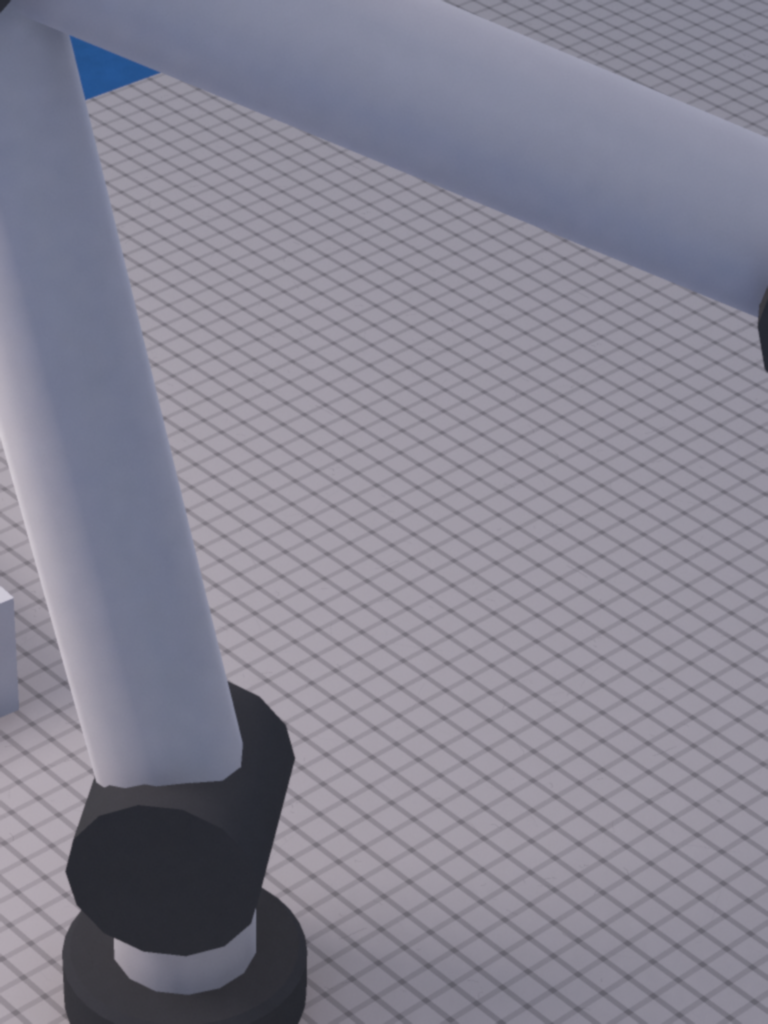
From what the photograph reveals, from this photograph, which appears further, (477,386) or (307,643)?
(477,386)

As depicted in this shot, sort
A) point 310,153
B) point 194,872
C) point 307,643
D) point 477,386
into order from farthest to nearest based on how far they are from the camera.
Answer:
point 310,153
point 477,386
point 307,643
point 194,872

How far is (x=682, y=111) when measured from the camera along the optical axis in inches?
49.04

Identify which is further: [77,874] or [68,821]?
[68,821]

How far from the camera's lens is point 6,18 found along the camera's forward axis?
121.9cm

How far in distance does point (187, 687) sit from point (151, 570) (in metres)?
0.07

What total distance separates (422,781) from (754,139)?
1.729 ft

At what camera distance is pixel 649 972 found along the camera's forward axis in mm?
1557

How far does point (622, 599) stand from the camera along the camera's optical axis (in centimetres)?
181.3

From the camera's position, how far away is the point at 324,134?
4.060 feet

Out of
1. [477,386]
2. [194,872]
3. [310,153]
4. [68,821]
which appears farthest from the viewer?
[310,153]

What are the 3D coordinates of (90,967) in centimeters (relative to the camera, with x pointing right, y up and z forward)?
(-13.9, -21.6, 149.9)

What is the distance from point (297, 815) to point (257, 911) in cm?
12.0

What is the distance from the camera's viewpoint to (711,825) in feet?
5.41

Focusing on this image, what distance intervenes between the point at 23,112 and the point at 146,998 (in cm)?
45.6

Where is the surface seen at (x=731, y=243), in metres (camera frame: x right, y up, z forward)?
(0.136, 0.105, 1.239)

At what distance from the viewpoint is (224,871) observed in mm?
1419

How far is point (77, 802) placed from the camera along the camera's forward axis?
5.421ft

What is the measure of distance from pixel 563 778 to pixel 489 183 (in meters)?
0.52

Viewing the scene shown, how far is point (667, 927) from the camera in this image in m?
1.58

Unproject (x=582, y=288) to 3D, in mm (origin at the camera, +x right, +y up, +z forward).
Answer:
(132, 148, 2099)

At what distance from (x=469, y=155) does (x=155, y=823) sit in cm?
35.8
